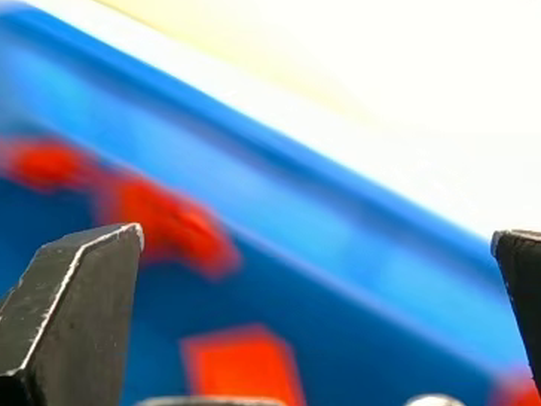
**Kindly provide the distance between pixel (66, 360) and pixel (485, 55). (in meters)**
~0.308 meters

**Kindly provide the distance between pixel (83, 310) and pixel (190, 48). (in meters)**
~0.243 meters

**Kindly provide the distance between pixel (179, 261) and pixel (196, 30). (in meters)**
~0.135 meters

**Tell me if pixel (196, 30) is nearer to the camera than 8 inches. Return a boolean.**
False

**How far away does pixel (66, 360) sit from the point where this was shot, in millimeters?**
It's about 66 millimeters away.

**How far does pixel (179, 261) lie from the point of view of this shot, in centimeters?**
Roughly 22.8 centimeters from the viewpoint.

